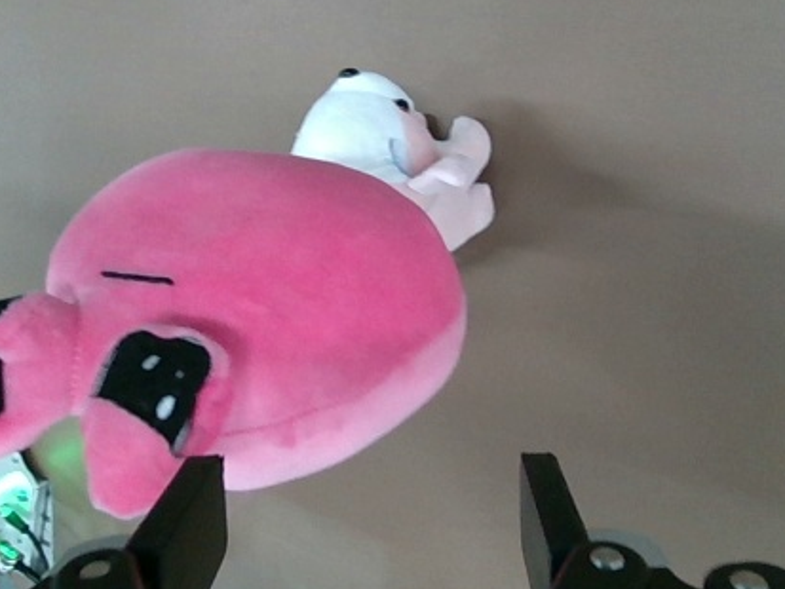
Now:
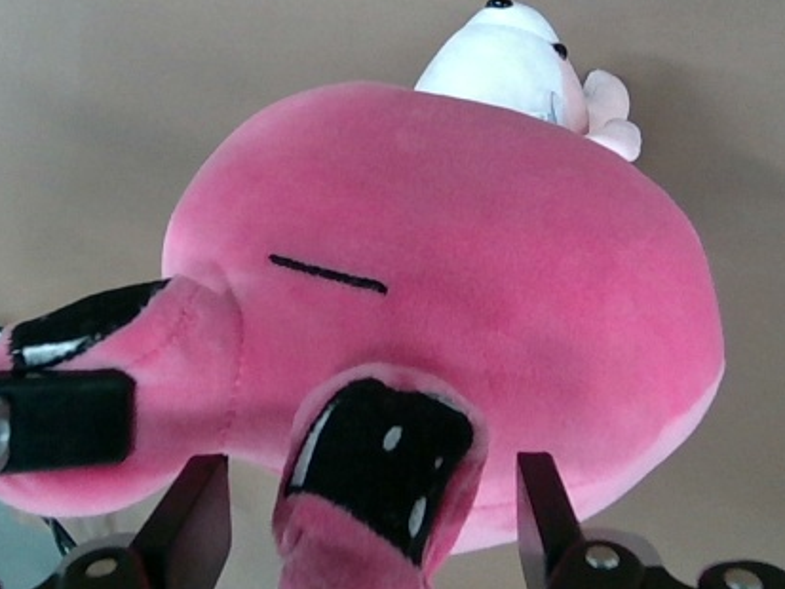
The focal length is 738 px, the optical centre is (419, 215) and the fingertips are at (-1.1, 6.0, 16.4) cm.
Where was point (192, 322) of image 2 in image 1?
[40, 318]
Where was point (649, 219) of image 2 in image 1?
[377, 219]
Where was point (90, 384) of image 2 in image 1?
out of view
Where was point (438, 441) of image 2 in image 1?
[182, 363]
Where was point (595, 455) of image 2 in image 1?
[334, 383]
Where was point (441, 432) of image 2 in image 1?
[185, 358]
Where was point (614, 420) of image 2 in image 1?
[345, 358]
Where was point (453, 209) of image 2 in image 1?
[221, 225]
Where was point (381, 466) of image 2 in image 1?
[140, 377]
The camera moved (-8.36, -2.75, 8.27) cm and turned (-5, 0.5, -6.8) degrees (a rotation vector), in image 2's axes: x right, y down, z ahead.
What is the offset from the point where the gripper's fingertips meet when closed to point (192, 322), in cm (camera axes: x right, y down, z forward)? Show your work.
Match in image 1: (40, 318)
Lens distortion: small
Without the rotation = (40, 318) rotated by (5, -0.5, 6.8) degrees = (28, 208)
Disparity in x = 28 - 192 = -164 px
Pixels from centre = 28 - 419 = -391 px
Depth = (focal length × move right - pixels from centre × move ahead) / disparity = (738 × (-8.36) - (-391) × 8.27) / (-164) = (-6169.68 - (-3233.57)) / (-164) = -2936.11 / (-164) = 17.9 cm
Right of the camera = (x - centre x) × depth / focal length = (192 - 419) × 17.9 / 738 = -5.5 cm
Down from the camera = (y - centre y) × depth / focal length = (322 - 215) × 17.9 / 738 = 2.6 cm
Offset = (right, down, depth) - fingertips = (-5.5, 2.6, 17.9) - (-1.1, 6.0, 16.4) = (-4.4, -3.4, 1.5) cm
Between the fingers? no
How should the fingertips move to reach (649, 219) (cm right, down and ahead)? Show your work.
Match in image 1: (377, 219)
Lens distortion: small
Without the rotation = (377, 219) rotated by (5, -0.5, 6.8) degrees = (374, 149)
Disparity in x = 374 - 649 = -275 px
Pixels from centre = 374 - 419 = -45 px
Depth = (focal length × move right - pixels from centre × move ahead) / disparity = (738 × (-8.36) - (-45) × 8.27) / (-275) = (-6169.68 - (-372.15)) / (-275) = -5797.53 / (-275) = 21.1 cm
Right of the camera = (x - centre x) × depth / focal length = (649 - 419) × 21.1 / 738 = 6.6 cm
Down from the camera = (y - centre y) × depth / focal length = (219 - 215) × 21.1 / 738 = 0.1 cm
Offset = (right, down, depth) - fingertips = (6.6, 0.1, 21.1) - (-1.1, 6.0, 16.4) = (7.7, -5.9, 4.7) cm
Between the fingers? no
